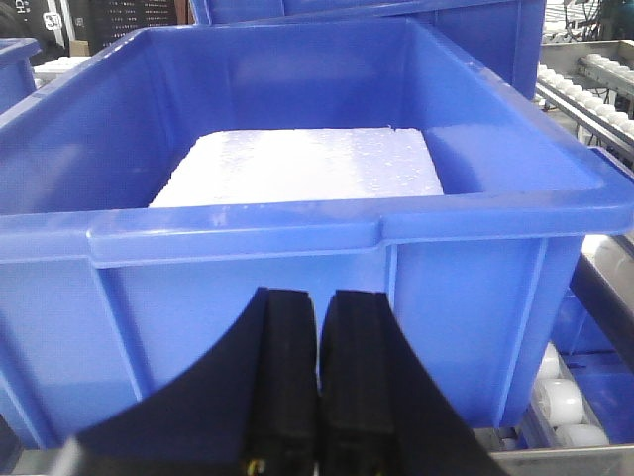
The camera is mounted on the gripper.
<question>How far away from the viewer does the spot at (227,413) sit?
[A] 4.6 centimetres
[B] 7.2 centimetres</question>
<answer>[B]</answer>
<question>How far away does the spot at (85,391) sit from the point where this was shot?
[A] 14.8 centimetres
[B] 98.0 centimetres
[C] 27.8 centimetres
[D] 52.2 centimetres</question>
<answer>[C]</answer>
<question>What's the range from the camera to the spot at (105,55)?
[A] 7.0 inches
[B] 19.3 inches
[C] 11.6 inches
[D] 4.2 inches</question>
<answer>[B]</answer>
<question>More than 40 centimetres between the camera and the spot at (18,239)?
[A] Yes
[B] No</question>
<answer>[B]</answer>
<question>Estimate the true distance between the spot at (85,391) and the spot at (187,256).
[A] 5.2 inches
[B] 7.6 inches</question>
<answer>[A]</answer>
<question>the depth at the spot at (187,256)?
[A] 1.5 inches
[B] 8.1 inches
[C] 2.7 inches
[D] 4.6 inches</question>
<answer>[B]</answer>
